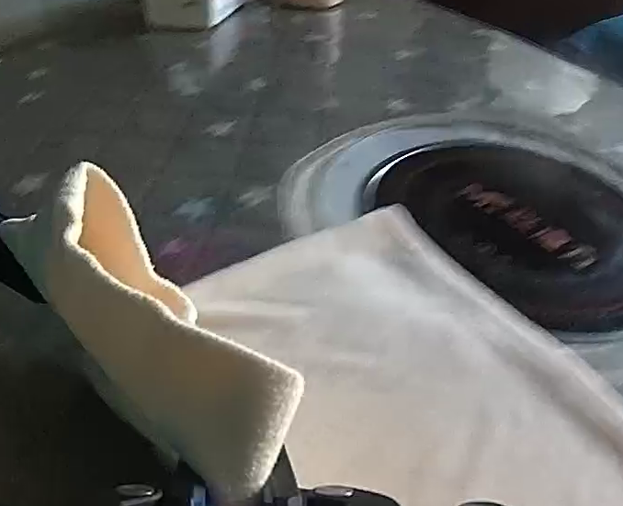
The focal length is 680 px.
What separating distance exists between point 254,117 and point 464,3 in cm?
230.7

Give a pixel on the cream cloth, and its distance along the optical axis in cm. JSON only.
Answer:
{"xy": [424, 358], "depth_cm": 35.7}

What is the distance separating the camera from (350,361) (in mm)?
347

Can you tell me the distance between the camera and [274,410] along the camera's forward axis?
0.385 feet

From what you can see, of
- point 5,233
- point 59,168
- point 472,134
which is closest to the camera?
point 5,233

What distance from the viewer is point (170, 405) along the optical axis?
0.429ft

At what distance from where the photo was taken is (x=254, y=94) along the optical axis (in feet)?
2.055

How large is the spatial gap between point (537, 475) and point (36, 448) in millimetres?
238

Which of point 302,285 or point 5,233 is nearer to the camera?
point 5,233

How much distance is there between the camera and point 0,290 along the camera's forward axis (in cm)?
38.8

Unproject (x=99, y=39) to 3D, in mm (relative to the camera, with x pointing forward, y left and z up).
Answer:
(741, 239, 251)

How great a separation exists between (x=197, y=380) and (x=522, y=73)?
0.690 m

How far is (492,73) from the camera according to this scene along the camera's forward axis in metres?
0.712

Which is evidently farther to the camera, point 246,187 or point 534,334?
point 246,187

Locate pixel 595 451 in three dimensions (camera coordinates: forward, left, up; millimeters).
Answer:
(310, -143, -95)

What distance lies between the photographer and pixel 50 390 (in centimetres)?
32.8

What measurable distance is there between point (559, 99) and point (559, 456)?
1.532 feet

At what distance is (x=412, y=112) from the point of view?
616 millimetres
